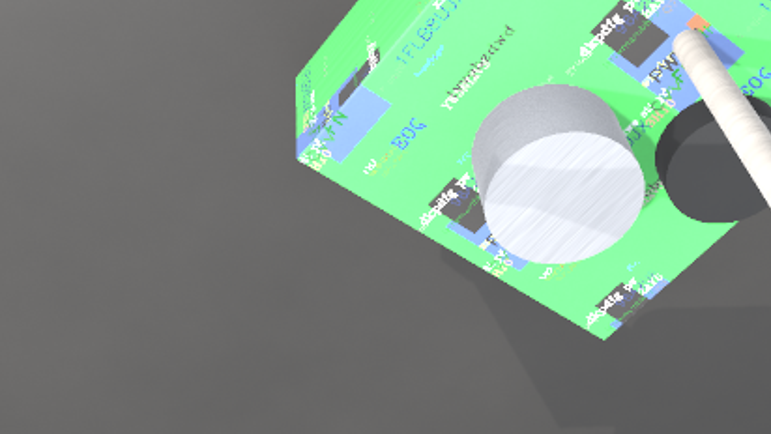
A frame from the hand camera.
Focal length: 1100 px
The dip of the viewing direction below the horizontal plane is 54°.
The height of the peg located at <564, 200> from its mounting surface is 2.0 cm.
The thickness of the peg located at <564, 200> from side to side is 3.4 cm.
